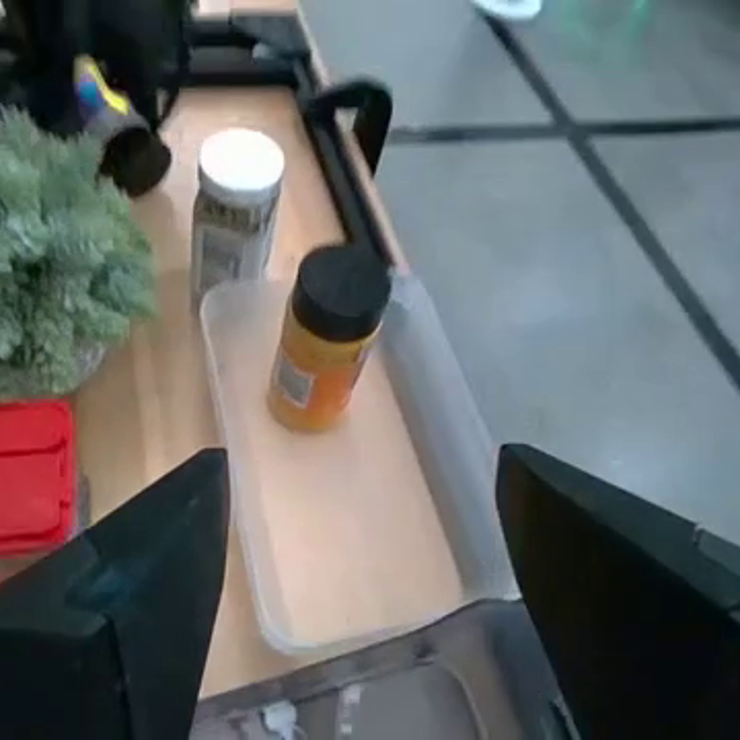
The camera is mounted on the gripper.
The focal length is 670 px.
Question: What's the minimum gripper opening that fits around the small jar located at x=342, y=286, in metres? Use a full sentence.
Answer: From the image, the width of the small jar located at x=342, y=286 is estimated at 0.043 m.

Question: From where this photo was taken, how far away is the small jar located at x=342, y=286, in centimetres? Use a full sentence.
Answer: The z-distance from the camera to the small jar located at x=342, y=286 is 30.6 cm.

